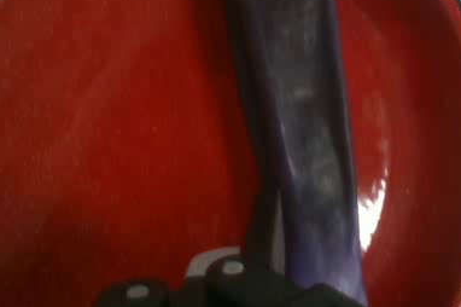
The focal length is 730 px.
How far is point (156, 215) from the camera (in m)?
0.28
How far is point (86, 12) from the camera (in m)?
0.29
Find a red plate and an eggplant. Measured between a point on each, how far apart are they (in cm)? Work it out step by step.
Red plate: pixel (85, 160), depth ≈ 27.7 cm
Eggplant: pixel (281, 9), depth ≈ 27.5 cm
Difference across the image ≈ 9.4 cm
Depth difference = 27.7 - 27.5 = 0.2 cm
Total distance = √(difference across the image² + depth difference²) = √(9.4² + 0.2²) = 9.4 cm
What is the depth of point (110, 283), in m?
0.27
